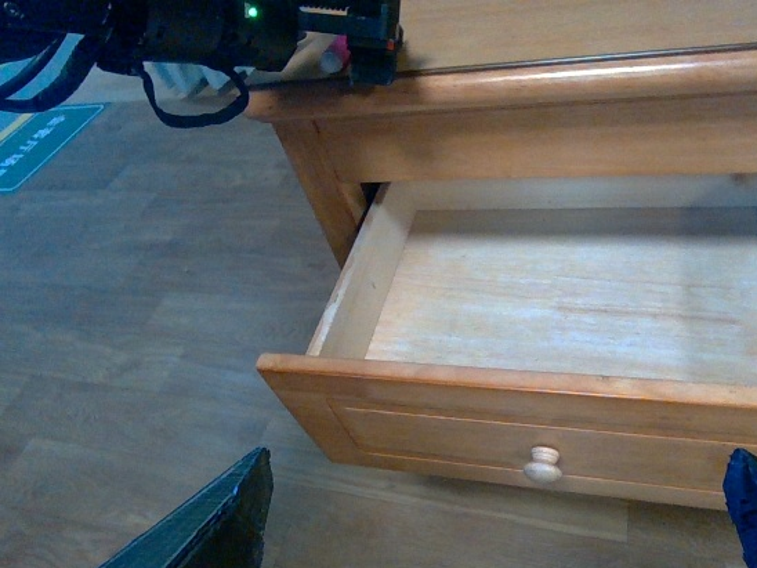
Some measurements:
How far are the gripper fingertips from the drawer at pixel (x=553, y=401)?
I estimate 8.6 inches.

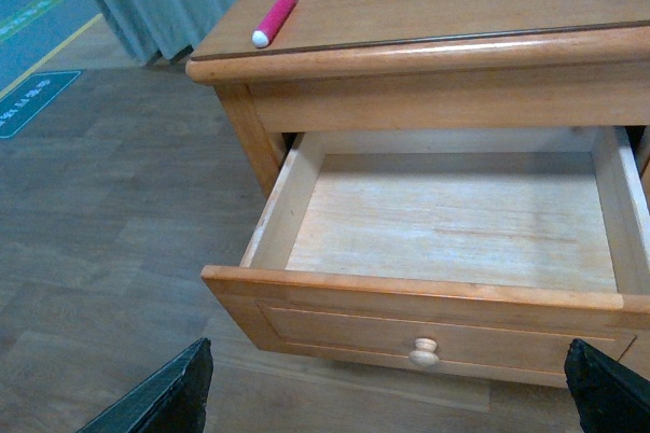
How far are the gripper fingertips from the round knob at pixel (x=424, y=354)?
I estimate 10.3 inches.

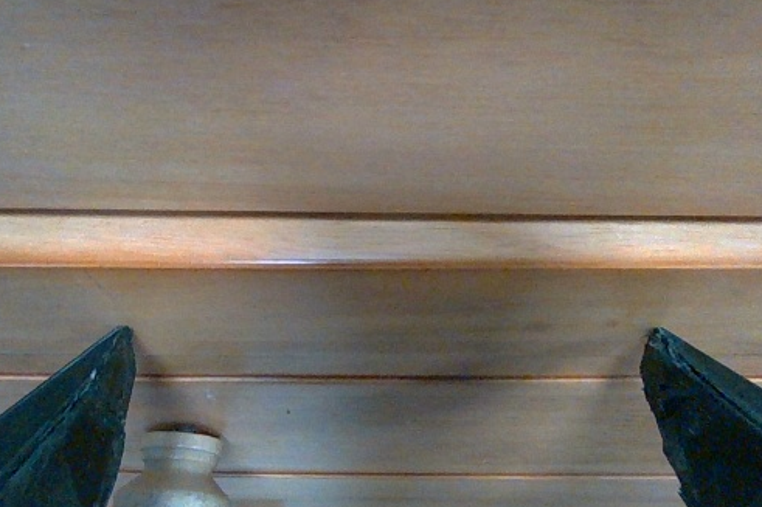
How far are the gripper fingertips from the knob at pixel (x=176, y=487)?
I estimate 2.2 inches.

